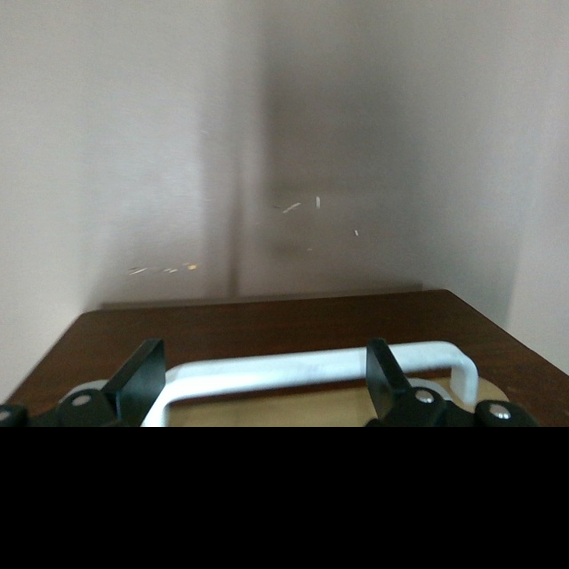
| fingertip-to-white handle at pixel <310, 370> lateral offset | 2.3 cm to the right. |
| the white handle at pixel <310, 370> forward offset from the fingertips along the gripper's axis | 2.4 cm. |
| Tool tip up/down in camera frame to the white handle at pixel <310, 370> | Down. |
